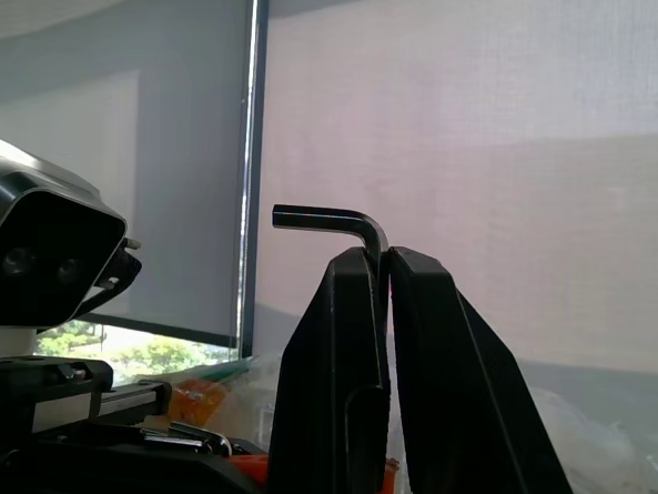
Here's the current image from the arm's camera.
Find the depth of the loose hex key at [340, 220]. Roughly is fine.
Answer: 4 in
I'm trying to figure out if the spot at pixel [576, 475] or the spot at pixel [14, 340] is closer to the camera. Which?
Answer: the spot at pixel [14, 340]
Which one is more in the foreground, the spot at pixel [243, 71] or the spot at pixel [572, 9]?
Answer: the spot at pixel [572, 9]
